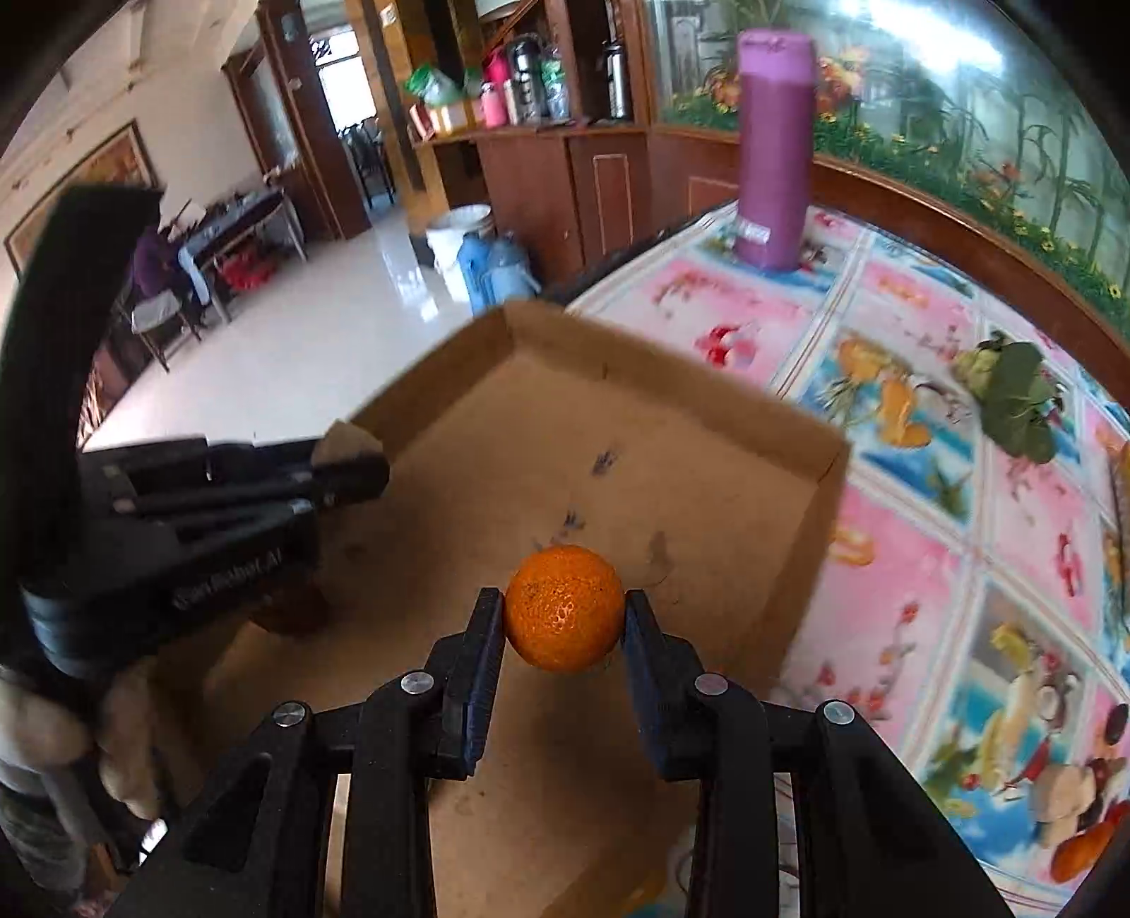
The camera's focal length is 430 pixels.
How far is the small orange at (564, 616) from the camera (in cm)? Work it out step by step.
Actual size ≈ 3.6 cm
Edges: (563, 674), (567, 544)
Apparent size = √((567 − 563)² + (674 − 544)²) = 130 px
Depth = focal length × actual size ÷ apparent size = 430 × 3.6 ÷ 130 = 11.9 cm
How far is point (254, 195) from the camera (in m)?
2.213
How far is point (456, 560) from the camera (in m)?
0.183
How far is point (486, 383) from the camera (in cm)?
24.8
